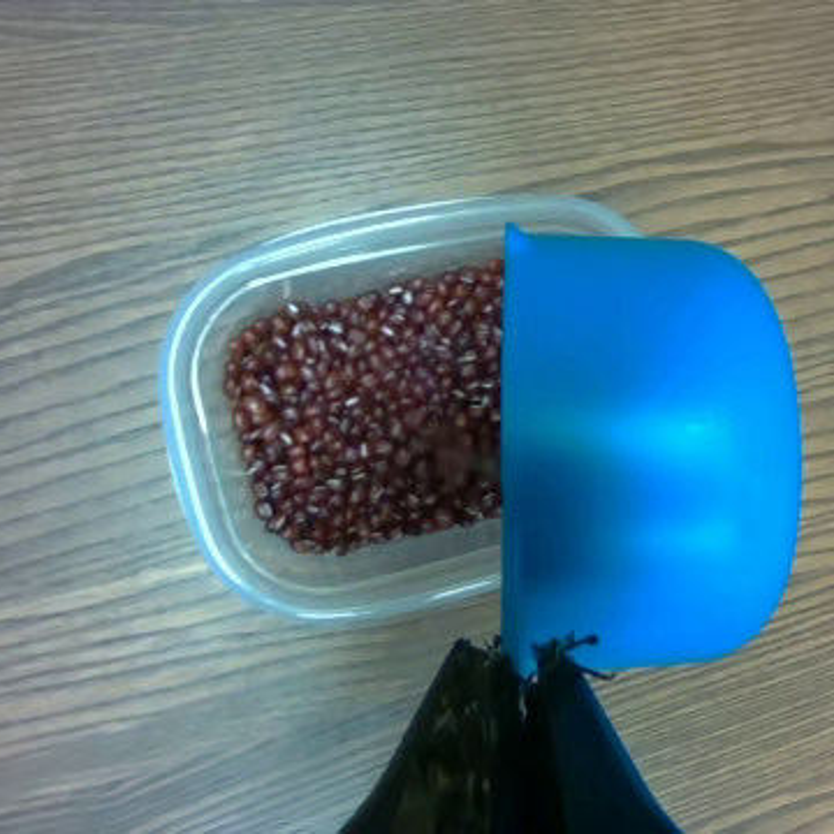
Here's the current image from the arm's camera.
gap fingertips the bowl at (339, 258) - 16.7 centimetres
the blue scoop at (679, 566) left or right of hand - Right
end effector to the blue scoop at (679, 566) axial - 1.0 centimetres
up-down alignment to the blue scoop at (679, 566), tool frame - Up by 1.2 centimetres
